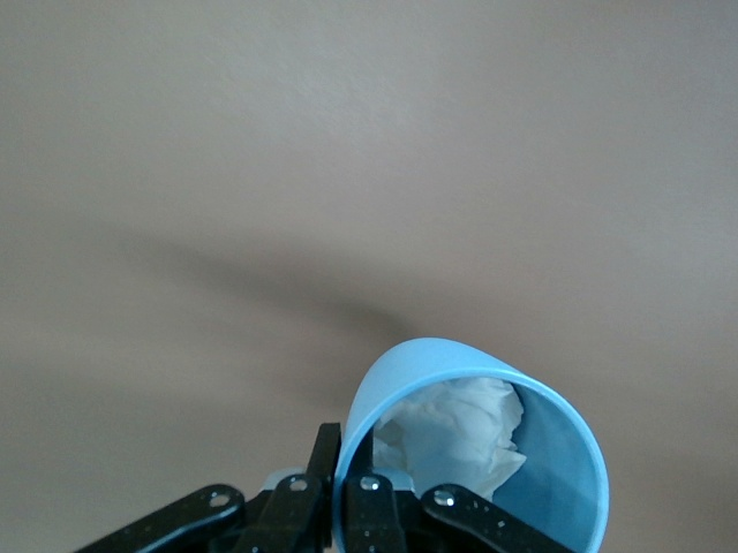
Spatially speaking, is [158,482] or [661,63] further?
[158,482]

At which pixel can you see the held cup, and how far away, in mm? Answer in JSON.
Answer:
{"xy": [542, 461], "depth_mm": 154}

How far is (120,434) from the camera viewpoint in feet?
1.108

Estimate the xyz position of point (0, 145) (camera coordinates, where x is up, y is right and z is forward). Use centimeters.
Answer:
(8.8, -24.0, 28.6)

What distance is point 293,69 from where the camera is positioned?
28.9cm

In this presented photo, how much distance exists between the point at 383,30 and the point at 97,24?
0.178 m

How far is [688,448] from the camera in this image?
0.381 meters

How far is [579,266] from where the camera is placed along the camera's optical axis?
336 mm

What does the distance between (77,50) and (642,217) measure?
0.401 metres

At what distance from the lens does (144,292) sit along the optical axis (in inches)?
12.38

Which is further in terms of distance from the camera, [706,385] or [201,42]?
[706,385]

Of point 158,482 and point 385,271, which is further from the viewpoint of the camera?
point 158,482

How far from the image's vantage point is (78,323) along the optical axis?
12.44 inches

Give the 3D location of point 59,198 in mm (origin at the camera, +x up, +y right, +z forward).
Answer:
(55, -209, 296)

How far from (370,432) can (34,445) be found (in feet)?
1.059

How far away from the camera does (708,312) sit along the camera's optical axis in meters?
0.353

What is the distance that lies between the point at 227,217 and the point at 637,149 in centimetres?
29.5

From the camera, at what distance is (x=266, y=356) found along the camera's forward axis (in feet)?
1.092
